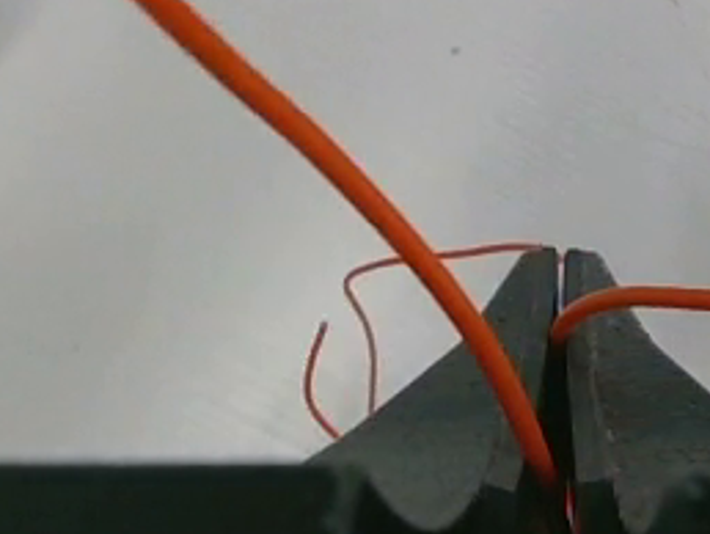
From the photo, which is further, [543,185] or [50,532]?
[543,185]

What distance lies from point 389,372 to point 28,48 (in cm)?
17.7

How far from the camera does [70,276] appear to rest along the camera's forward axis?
1.284 feet

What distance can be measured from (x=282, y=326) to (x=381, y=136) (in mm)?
83

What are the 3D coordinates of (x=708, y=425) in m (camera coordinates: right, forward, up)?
(0.028, 0.084, -0.013)

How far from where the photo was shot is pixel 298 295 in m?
0.398

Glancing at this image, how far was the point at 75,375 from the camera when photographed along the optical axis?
1.252ft

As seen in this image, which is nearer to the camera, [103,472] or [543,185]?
[103,472]

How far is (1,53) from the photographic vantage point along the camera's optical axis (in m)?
0.414

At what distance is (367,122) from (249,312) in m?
0.087

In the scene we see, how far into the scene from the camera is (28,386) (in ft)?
1.244

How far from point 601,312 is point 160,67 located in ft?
1.080

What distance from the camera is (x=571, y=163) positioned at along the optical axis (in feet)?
1.405

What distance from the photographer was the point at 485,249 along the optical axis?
0.411 m

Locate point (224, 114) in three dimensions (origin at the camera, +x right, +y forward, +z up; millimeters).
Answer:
(-48, 417, 58)

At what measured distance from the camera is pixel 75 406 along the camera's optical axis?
379 mm

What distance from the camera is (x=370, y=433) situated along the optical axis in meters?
0.089

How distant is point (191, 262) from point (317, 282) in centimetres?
4.4

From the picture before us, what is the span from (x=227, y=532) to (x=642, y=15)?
456 millimetres

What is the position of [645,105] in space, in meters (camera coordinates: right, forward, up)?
(0.122, 0.442, 0.068)
